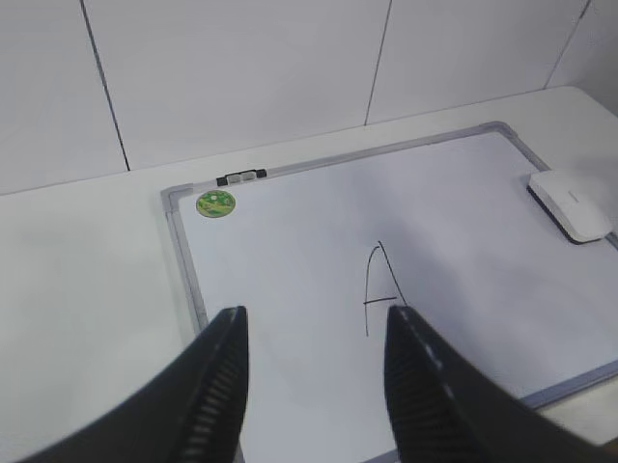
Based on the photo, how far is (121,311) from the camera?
0.557 meters

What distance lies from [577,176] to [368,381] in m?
0.501

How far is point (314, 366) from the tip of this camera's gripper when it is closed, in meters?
0.421

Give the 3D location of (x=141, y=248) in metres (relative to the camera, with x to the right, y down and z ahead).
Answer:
(-0.216, 0.042, 0.616)

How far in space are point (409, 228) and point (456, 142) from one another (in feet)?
0.721

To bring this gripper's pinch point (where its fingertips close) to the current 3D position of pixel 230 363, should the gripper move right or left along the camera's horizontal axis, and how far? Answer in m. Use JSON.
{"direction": "left", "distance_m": 0.019}

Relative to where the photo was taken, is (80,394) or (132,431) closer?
(132,431)

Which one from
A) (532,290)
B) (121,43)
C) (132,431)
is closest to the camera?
(132,431)

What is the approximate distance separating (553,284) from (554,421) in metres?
0.179

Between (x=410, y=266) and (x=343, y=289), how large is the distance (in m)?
0.098

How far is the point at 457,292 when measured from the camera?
1.959 ft

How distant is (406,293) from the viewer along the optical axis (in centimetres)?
59.0

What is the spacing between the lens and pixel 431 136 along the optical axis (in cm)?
79.9

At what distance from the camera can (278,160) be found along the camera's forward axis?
740mm

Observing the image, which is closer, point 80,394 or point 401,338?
point 401,338

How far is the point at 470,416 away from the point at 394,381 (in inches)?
1.50

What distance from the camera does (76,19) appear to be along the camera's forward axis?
1.713 ft

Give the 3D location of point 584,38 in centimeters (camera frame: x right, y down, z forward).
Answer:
(49.1, -31.7, 85.3)

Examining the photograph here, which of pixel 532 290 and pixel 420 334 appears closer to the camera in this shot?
pixel 420 334

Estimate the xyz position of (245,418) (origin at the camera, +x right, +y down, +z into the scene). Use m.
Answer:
(-0.064, 0.204, 0.481)

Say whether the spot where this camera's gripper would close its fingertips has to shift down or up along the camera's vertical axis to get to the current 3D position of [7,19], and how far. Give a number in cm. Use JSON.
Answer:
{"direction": "up", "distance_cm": 24.0}

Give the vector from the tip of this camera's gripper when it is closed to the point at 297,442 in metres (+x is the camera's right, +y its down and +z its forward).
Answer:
(-0.014, 0.187, 0.350)

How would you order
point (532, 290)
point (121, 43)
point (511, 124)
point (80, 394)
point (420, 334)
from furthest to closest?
point (511, 124), point (532, 290), point (121, 43), point (80, 394), point (420, 334)

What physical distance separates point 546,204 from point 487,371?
0.293 metres

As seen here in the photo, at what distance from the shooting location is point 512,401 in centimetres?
7.8

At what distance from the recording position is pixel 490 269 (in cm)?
62.5

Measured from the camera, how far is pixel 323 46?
0.667m
